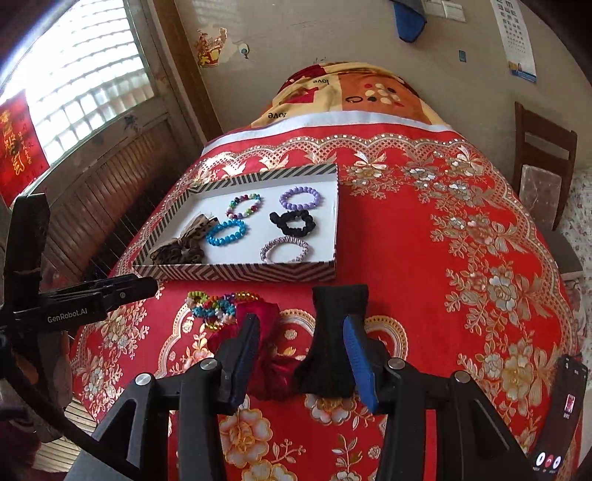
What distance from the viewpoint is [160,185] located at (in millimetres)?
660

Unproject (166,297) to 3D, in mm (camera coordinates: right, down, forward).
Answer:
(-198, 52, 302)

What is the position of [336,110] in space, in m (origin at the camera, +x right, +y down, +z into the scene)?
(0.098, -0.389, 0.482)

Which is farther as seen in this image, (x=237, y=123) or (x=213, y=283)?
(x=237, y=123)

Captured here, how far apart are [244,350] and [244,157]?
53.9cm

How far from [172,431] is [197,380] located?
0.673 feet

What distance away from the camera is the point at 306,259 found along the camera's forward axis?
0.935 feet

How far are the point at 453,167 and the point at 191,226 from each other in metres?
0.513

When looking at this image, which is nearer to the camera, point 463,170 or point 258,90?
point 463,170

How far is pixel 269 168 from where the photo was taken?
0.489m

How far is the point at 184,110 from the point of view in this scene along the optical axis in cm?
67.7

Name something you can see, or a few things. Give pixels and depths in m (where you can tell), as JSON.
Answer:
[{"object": "striped tray", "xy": [236, 273], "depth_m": 0.269}, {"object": "red floral cloth", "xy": [462, 259], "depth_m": 0.234}, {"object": "wooden chair", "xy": [544, 158]}, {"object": "dark red scrunchie", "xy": [262, 316]}, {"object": "black band", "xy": [339, 322]}, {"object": "phone", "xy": [562, 418]}]

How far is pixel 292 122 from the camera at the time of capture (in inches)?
20.15

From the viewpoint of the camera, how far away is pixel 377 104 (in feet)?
1.533

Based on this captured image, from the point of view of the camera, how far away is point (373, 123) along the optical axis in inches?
17.58

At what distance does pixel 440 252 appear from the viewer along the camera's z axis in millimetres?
249

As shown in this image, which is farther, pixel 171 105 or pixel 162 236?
pixel 171 105

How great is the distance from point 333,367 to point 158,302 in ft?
0.902
